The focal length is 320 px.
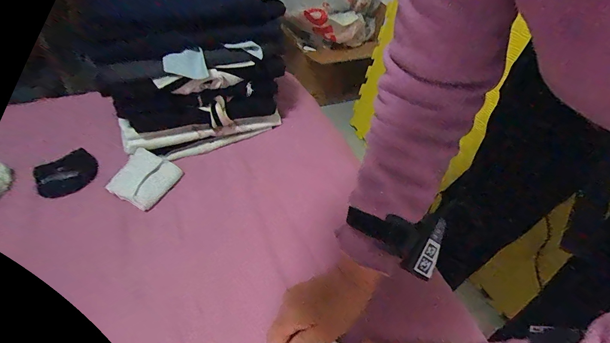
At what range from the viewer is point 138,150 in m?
0.52

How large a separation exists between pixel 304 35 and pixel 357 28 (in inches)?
9.43

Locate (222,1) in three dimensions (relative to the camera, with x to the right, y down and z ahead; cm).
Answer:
(-12.0, -24.8, 46.7)

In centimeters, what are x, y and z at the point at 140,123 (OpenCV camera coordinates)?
(-25.3, -7.5, 49.5)

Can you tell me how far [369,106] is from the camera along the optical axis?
4.256 ft

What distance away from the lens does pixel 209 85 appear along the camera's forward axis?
19.57 inches

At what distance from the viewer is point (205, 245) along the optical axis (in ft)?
2.00

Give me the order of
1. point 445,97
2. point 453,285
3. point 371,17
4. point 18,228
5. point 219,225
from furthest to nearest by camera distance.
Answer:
point 371,17 → point 219,225 → point 18,228 → point 453,285 → point 445,97

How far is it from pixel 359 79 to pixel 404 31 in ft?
3.46

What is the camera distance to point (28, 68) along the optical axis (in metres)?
0.42

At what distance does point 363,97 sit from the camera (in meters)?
1.30

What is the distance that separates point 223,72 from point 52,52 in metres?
0.21

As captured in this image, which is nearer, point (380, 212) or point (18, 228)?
point (380, 212)

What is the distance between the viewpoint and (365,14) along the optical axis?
4.175 ft

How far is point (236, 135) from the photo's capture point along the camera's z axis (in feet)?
1.92

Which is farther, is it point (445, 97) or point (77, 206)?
point (77, 206)

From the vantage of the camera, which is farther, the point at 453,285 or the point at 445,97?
the point at 453,285

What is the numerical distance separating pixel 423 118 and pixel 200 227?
17.67 inches

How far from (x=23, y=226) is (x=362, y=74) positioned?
1138 millimetres

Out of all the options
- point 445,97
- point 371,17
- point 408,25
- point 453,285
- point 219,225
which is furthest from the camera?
point 371,17

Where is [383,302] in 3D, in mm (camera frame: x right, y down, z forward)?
(90, 150, 367)

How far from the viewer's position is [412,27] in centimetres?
26.1

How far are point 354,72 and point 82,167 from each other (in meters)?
1.03
